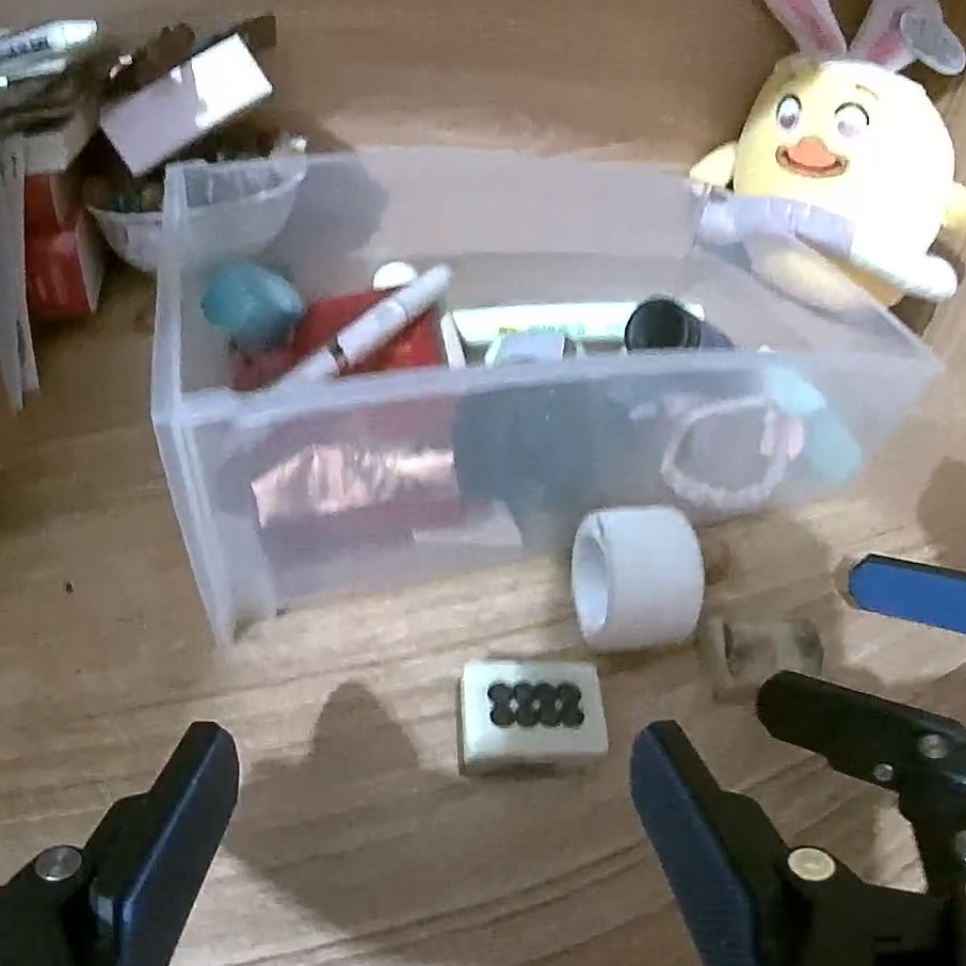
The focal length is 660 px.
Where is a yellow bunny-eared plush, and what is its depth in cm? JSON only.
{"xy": [853, 140], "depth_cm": 26.0}
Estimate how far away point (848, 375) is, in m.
0.169
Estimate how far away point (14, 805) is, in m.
0.133
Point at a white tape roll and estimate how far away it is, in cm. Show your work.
Position in the image: (634, 559)
Edges: (630, 507), (644, 647)
Size in pixels = √((644 - 630)² + (647 - 507)²) = 141 px
Physical size ≈ 3.6 cm
Distance from the camera = focal length × physical size / size in pixels = 660 × 3.6 / 141 = 16.9 cm
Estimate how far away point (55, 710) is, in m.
0.151
